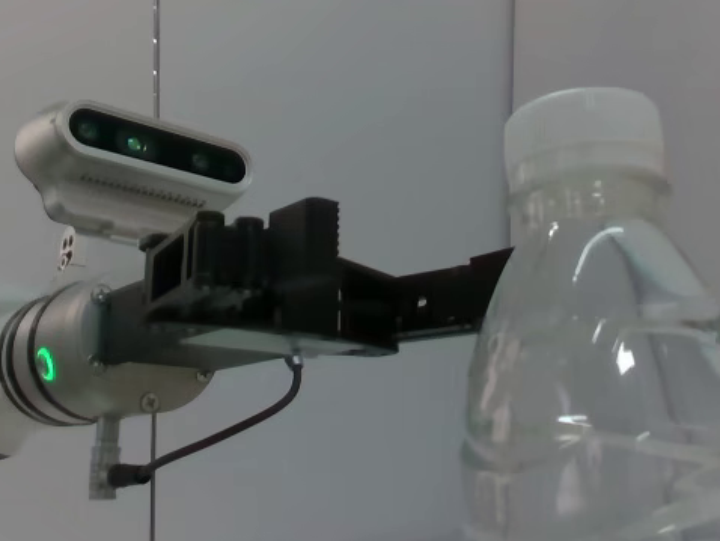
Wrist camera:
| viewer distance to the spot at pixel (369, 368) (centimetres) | 87.2 |
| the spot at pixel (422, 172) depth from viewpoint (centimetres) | 88.5 |
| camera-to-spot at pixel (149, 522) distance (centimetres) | 81.0 |
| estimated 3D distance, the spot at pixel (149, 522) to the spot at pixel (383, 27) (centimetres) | 49.9 |
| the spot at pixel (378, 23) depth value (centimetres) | 86.7 |
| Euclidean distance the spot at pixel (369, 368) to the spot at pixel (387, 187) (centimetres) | 17.4 |
